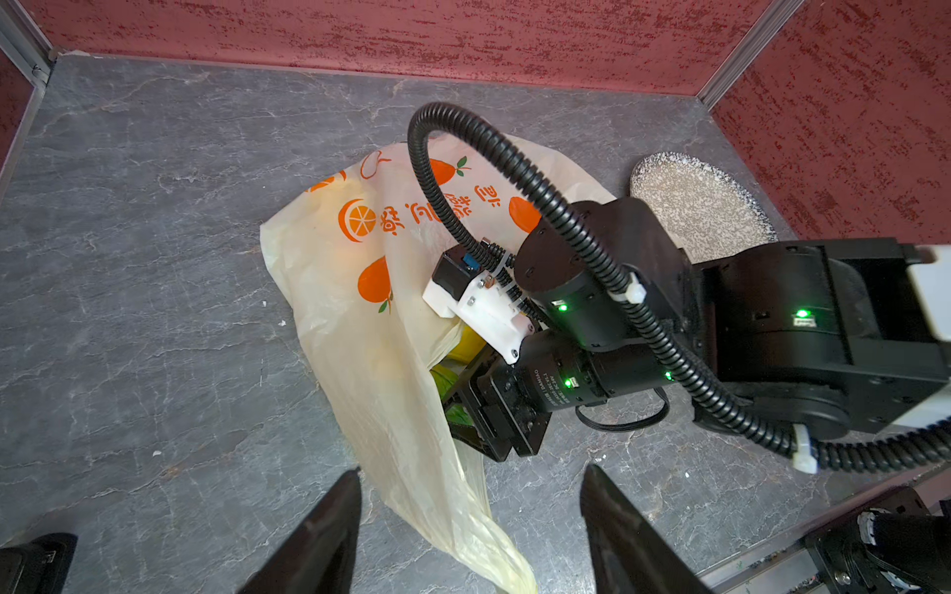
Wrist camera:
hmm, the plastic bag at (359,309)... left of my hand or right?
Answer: left
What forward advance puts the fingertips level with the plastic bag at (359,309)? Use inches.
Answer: 6.6
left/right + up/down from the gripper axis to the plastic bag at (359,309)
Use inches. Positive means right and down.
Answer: (-3.5, 1.6)
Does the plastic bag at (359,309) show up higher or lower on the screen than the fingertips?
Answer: higher
